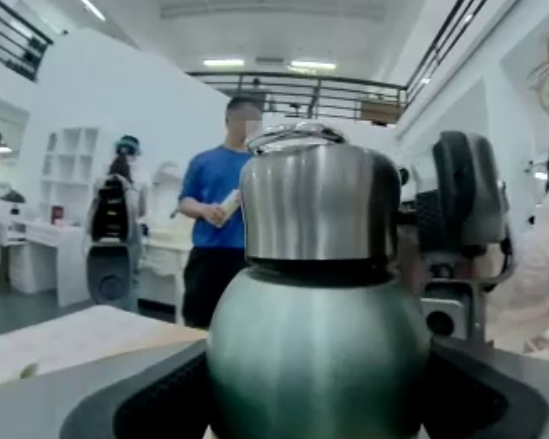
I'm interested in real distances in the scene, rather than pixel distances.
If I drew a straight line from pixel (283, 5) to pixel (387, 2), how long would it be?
The distance from pixel (283, 5) to pixel (387, 2) is 239 centimetres.
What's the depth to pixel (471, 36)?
Pixel (471, 36) sits 137 centimetres from the camera.
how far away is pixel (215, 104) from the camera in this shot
In this image, the depth of pixel (215, 104) is roughly 257 centimetres.
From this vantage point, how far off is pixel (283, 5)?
Measured from the camera, pixel (283, 5) is 489 centimetres away.
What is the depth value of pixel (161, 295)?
The depth of pixel (161, 295) is 256 centimetres.
